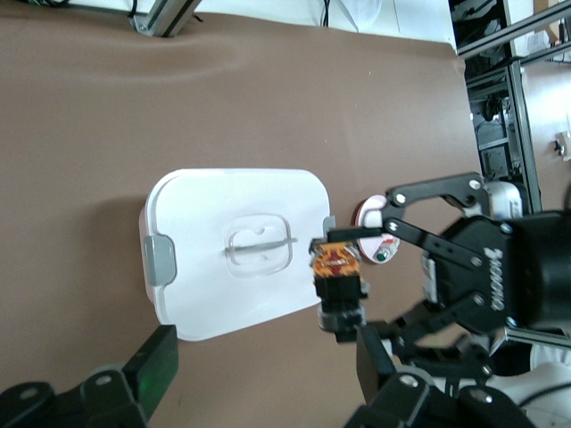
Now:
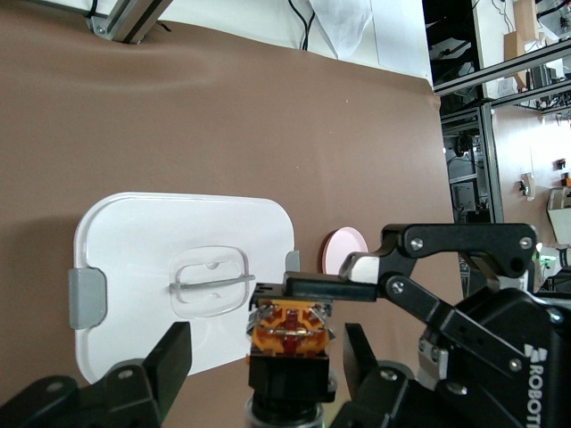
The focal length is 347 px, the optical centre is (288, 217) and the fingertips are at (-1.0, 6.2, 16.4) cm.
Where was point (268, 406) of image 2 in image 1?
[330, 305]
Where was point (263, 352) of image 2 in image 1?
[321, 276]
